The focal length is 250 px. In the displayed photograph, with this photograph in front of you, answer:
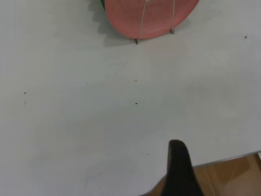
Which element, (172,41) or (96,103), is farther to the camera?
(172,41)

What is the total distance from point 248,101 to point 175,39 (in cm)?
19.9

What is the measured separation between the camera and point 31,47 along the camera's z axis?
53.3 centimetres

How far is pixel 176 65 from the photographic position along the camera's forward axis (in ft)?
1.690

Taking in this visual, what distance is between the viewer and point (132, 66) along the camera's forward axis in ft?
1.684

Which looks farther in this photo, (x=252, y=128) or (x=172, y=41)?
(x=172, y=41)

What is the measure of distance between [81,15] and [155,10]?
0.177 metres

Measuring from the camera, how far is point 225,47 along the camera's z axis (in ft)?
1.768

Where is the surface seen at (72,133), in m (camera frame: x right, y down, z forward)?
(-0.108, 0.058, 0.446)

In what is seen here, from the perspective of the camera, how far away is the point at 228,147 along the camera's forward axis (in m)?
0.436

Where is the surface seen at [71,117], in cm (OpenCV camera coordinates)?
(-11.4, 3.1, 46.0)

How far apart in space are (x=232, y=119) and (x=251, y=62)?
0.141m

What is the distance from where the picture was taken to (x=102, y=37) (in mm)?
549

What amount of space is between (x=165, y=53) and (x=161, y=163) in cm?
23.4

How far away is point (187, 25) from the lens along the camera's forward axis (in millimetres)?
568

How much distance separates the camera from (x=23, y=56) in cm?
52.3

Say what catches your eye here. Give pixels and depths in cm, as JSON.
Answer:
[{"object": "wooden floor", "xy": [232, 175], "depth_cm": 42.2}]

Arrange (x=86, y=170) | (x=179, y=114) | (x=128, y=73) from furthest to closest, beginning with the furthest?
1. (x=128, y=73)
2. (x=179, y=114)
3. (x=86, y=170)
